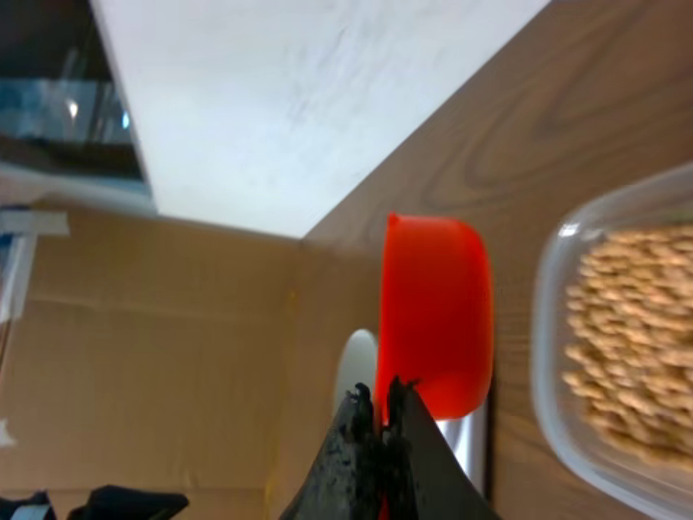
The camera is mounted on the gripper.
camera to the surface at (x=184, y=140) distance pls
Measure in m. ~0.716 m.
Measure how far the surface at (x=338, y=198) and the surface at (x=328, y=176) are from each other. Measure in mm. ~104 mm.
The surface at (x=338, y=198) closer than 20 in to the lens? No.
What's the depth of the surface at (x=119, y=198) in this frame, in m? ~1.111 m.
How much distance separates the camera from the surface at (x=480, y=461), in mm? ~339 mm.
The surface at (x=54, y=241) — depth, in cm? ~106.2 cm.
